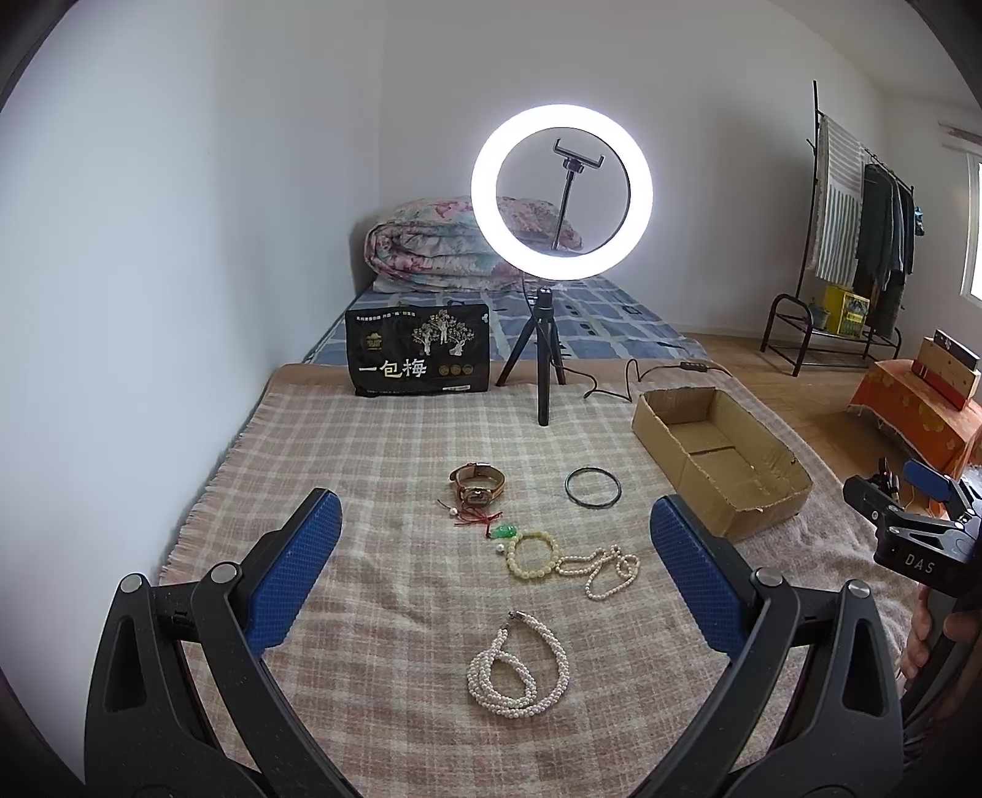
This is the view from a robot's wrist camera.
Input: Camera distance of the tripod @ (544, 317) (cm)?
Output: Close to 56.9 centimeters.
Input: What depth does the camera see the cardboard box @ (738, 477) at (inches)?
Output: Approximately 17.4 inches.
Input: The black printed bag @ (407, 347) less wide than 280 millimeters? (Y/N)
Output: Y
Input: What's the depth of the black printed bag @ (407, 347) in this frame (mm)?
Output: The depth is 598 millimeters.
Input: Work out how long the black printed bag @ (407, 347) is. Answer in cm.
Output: I'd guess 23.3 centimeters.
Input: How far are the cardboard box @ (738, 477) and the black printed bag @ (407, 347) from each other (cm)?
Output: I'd say 54.3 centimeters.
